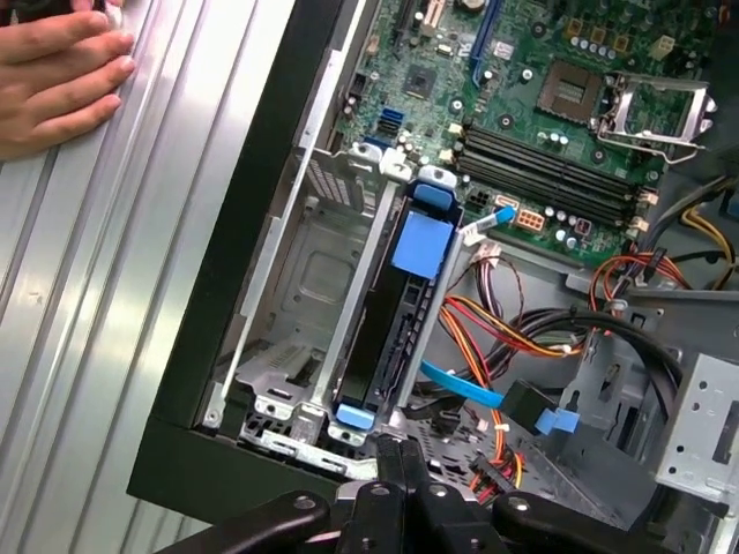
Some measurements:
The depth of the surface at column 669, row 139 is 325 millimeters.
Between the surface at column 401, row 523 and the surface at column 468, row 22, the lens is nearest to the surface at column 401, row 523.
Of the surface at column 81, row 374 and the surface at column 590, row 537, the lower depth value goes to the surface at column 590, row 537.
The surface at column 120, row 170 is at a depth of 366 millimeters.
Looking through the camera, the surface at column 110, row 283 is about 366 millimeters away.
